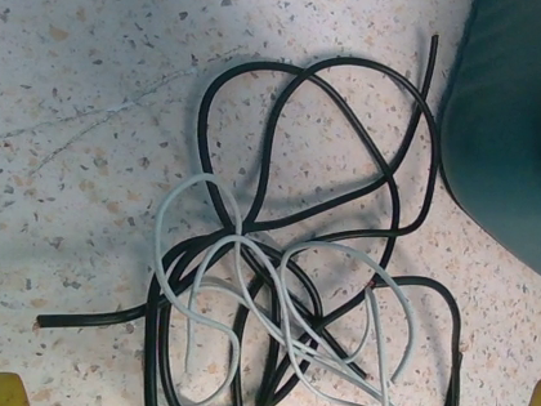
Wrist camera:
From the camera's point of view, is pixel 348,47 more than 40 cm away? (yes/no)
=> no
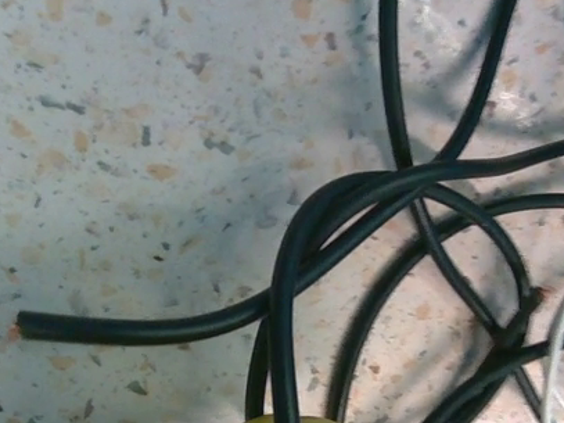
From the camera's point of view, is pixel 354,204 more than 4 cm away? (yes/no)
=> yes
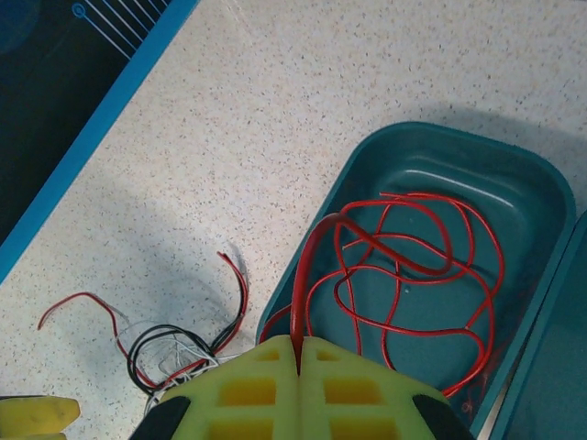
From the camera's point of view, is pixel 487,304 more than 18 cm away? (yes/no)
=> yes
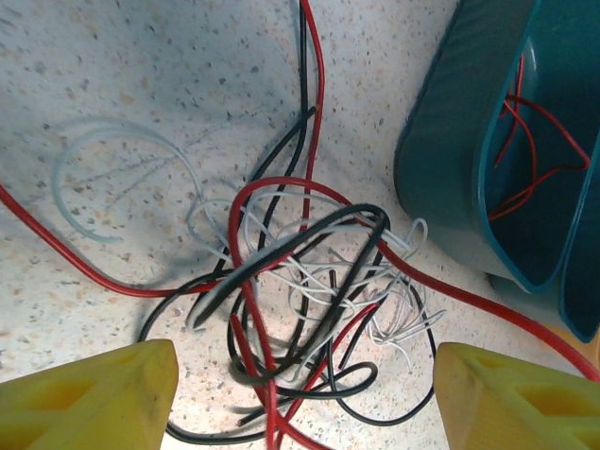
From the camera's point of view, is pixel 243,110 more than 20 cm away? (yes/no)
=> no
